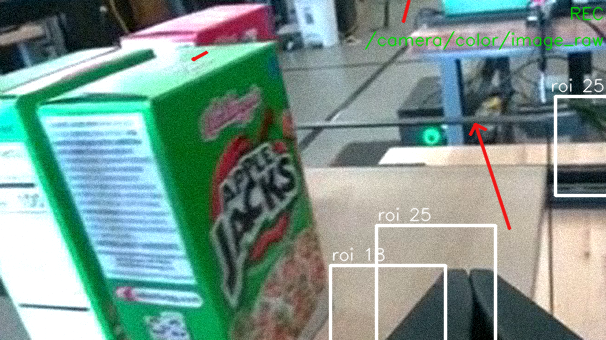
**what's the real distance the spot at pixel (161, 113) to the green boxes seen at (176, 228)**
3.4 cm

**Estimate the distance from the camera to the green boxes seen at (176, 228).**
18.8 cm

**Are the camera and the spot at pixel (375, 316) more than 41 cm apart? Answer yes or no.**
no

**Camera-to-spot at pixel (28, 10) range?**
389.0 cm

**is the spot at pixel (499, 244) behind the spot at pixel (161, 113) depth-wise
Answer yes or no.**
yes

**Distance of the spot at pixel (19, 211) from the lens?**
22.5 cm

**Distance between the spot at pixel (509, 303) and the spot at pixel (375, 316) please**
18.1 cm

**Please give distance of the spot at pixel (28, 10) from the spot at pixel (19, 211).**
405.9 cm

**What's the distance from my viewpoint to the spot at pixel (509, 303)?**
8.4 cm

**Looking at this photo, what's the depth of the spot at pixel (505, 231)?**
30.2 cm

